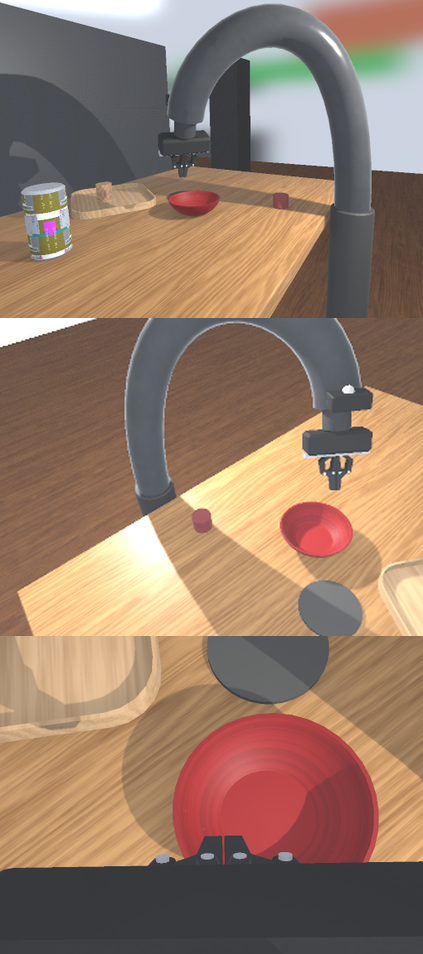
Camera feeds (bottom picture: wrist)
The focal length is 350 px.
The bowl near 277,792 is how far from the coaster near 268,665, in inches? Approx. 4.0 inches
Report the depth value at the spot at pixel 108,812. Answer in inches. Approx. 10.2 inches
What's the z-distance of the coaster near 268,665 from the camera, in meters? Approx. 0.277 meters
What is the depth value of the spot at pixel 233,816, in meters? Approx. 0.251 meters
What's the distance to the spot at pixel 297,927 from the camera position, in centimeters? Approx. 5.1 centimeters
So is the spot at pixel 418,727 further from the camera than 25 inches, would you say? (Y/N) N
